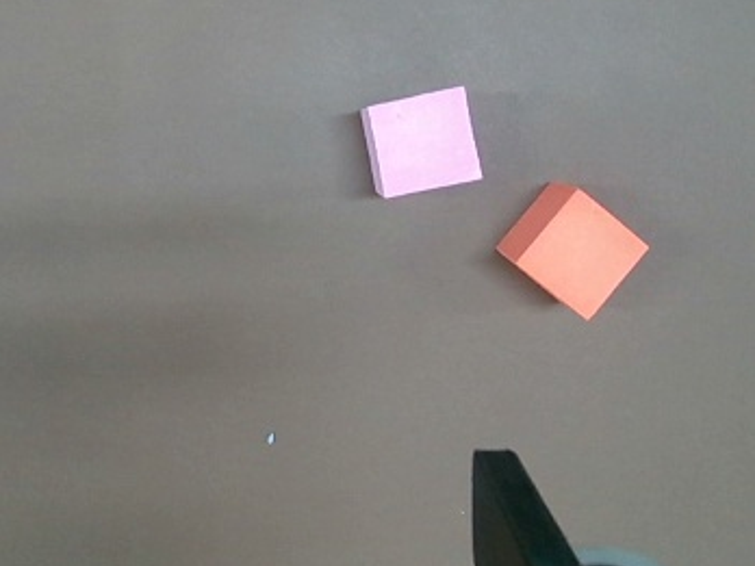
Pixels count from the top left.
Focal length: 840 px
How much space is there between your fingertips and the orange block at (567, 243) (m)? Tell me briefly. 0.413 m.
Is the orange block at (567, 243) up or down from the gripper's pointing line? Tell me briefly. It's down in the gripper's frame.
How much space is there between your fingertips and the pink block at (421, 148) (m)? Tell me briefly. 0.387 m.
